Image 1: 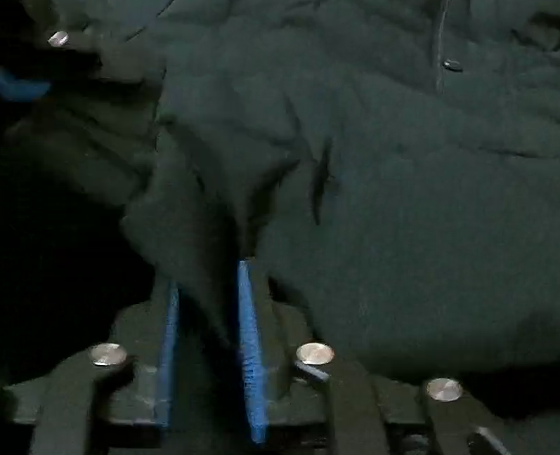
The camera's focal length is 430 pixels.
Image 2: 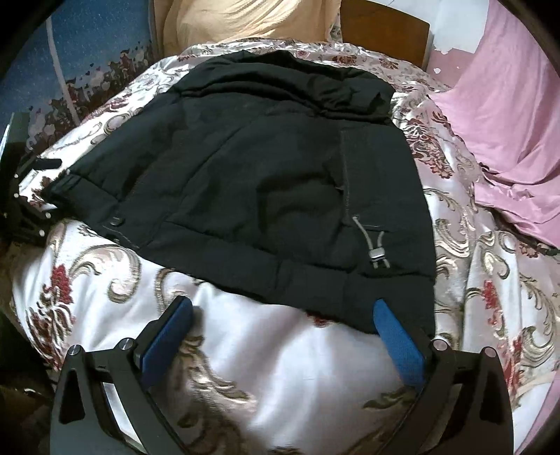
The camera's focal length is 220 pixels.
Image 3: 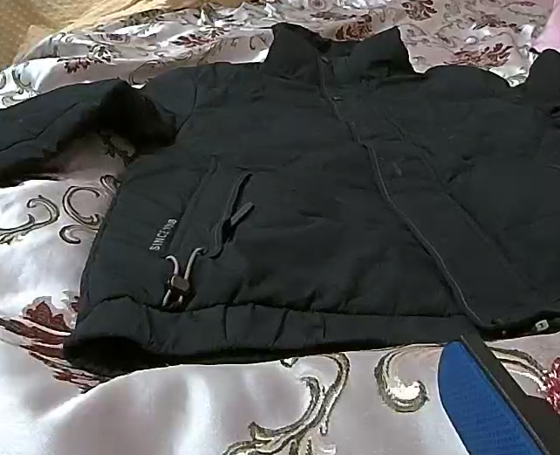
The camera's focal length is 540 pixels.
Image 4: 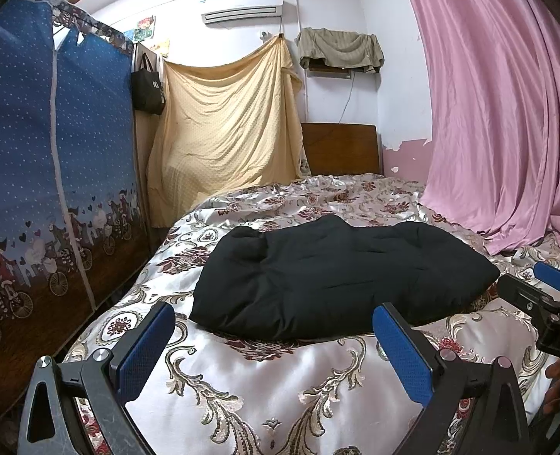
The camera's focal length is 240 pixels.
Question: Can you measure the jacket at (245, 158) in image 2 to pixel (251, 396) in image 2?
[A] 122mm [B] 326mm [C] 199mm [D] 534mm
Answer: C

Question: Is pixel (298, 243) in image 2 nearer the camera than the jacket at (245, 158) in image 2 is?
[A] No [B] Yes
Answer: B

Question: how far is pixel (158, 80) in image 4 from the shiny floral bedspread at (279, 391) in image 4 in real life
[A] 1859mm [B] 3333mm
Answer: A

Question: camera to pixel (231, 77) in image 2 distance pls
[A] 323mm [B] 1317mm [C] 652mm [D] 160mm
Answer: A

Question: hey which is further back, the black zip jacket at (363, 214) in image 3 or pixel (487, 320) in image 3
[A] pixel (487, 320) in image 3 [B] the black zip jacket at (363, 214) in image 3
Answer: B

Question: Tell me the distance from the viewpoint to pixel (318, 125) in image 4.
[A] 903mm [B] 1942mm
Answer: B

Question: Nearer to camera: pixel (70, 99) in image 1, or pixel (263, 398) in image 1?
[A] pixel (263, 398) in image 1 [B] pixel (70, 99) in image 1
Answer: A

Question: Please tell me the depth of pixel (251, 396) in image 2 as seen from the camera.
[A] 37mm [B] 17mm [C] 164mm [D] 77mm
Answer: D

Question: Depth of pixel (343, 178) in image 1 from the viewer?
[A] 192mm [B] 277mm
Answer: A

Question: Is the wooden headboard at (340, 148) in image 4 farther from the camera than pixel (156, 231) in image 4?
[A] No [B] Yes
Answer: B

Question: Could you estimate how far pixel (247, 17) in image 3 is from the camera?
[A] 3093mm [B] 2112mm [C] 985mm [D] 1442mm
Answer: D

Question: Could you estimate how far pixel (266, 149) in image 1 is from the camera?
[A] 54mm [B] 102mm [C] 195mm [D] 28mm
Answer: C

